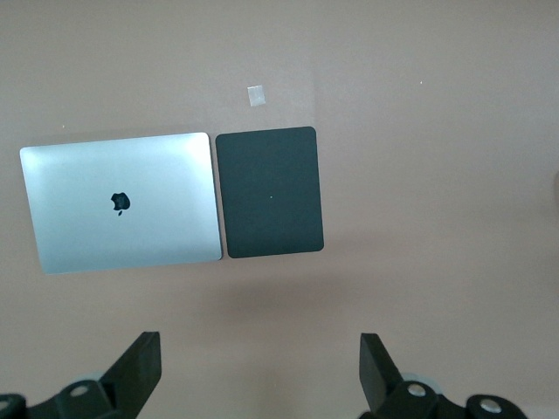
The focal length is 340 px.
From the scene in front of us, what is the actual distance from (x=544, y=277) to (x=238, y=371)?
0.569 metres

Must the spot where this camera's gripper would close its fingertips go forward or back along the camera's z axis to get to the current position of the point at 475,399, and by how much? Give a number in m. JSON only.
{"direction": "back", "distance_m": 0.065}

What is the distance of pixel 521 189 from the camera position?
1.865 ft

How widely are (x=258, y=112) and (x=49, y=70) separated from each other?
335 millimetres

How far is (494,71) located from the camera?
0.539m

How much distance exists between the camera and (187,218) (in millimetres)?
556

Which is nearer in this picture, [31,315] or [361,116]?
[361,116]

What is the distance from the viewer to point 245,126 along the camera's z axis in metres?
0.546

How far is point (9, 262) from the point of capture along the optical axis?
57.3 cm

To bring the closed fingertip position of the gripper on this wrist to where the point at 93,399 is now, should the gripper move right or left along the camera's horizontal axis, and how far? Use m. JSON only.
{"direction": "left", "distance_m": 0.047}

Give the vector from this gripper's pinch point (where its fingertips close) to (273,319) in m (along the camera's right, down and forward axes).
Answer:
(-0.004, 0.125, 0.431)

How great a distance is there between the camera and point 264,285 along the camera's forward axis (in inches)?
23.04

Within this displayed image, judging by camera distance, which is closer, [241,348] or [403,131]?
[403,131]

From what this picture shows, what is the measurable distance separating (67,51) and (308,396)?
712 mm

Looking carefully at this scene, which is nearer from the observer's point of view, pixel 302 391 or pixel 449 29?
pixel 449 29

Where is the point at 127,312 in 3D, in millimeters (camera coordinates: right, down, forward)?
(-270, 174, 589)

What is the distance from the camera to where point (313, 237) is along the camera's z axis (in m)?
0.574

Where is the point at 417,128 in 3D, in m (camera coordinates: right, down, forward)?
(0.222, -0.138, 0.551)

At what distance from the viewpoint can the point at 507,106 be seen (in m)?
0.548

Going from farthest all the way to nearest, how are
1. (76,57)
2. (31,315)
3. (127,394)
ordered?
(31,315)
(76,57)
(127,394)

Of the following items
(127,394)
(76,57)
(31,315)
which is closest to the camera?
(127,394)

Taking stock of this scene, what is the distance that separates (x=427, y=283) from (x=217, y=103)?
46.8cm

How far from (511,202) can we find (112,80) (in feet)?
2.259

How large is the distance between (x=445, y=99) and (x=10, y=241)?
2.492 feet

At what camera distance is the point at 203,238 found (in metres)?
0.562

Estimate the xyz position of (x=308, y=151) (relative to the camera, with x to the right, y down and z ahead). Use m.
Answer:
(0.043, -0.101, 0.552)

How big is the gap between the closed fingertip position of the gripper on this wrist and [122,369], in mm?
65
